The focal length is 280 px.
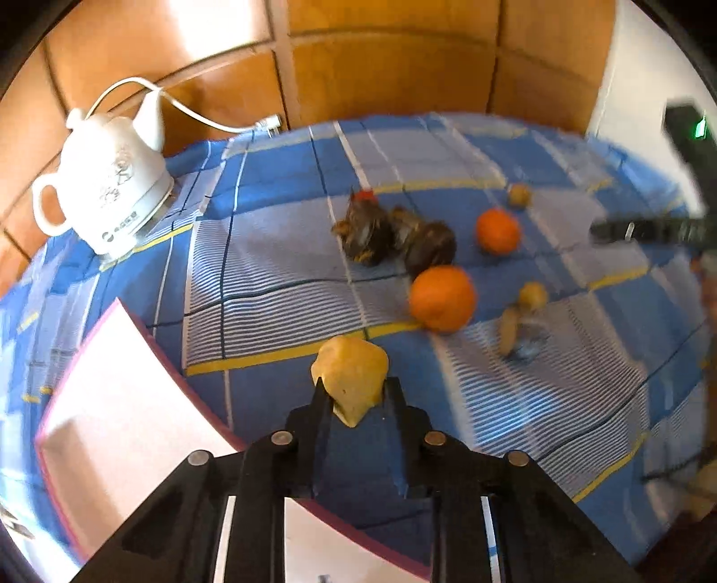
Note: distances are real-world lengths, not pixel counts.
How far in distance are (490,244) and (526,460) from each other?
0.177 metres

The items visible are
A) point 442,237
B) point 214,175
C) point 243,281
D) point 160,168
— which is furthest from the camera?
point 214,175

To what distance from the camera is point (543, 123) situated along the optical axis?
41.8 cm

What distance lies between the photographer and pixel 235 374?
0.156 metres

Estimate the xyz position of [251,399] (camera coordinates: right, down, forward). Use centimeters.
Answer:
(-6.2, 5.1, 14.8)

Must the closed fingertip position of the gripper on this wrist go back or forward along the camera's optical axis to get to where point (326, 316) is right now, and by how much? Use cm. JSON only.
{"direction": "forward", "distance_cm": 4.8}

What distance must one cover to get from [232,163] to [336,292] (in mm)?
267

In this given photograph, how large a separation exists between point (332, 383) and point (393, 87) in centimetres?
47.4

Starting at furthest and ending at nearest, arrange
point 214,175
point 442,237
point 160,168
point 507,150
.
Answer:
point 507,150 > point 214,175 > point 160,168 > point 442,237

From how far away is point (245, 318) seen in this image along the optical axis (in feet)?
0.578

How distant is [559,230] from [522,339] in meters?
0.179

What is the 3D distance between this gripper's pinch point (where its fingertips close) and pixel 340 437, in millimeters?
34

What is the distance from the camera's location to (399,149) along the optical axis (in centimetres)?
30.0

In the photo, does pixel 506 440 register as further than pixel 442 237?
No

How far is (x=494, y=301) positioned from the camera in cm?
18.4

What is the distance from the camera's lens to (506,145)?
327 millimetres

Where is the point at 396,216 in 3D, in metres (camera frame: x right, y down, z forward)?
(0.028, -0.067, 0.184)

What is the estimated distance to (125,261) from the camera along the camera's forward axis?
22.5cm

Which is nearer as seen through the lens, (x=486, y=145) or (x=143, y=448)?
(x=143, y=448)

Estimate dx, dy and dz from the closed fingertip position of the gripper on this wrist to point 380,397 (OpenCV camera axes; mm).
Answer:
(10, 0, -20)

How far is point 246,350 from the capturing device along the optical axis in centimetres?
16.4

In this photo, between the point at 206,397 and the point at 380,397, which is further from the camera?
the point at 206,397

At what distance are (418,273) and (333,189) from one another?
13.9cm

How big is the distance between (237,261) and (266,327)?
0.232ft

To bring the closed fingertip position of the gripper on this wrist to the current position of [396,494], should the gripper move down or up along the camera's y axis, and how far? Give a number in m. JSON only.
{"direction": "down", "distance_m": 0.060}

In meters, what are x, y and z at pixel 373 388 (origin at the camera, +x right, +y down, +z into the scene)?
(0.007, 0.030, 0.107)

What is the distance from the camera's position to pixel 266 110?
333mm
